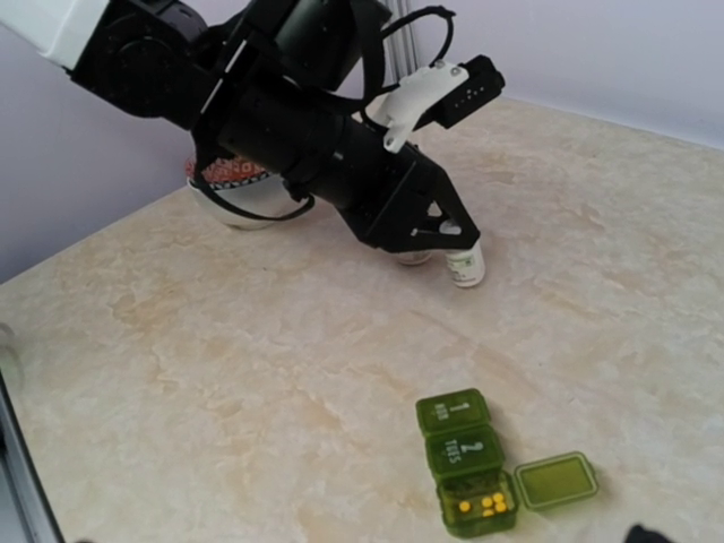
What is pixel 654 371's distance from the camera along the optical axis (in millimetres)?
354

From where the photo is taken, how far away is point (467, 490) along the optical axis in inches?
11.79

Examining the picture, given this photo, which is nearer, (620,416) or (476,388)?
(620,416)

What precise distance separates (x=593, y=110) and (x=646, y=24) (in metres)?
0.14

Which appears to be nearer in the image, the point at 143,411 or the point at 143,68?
the point at 143,68

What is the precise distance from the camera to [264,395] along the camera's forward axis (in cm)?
40.2

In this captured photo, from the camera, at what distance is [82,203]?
27.13 inches

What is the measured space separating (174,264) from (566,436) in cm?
40.9

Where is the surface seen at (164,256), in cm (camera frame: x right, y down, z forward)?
(-20.2, -1.7, 59.1)

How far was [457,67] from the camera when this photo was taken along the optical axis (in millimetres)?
365

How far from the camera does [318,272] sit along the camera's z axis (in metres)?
0.52

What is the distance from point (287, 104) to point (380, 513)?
0.789 ft

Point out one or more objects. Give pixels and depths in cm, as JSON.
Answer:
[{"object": "green pill organiser", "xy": [466, 462], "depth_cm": 30.1}]

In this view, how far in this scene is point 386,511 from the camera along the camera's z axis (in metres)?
0.31

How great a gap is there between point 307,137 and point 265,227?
10.66 inches

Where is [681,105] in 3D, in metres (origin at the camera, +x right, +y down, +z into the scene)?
(0.386, -0.197, 0.617)

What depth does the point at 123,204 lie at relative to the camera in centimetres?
72.8
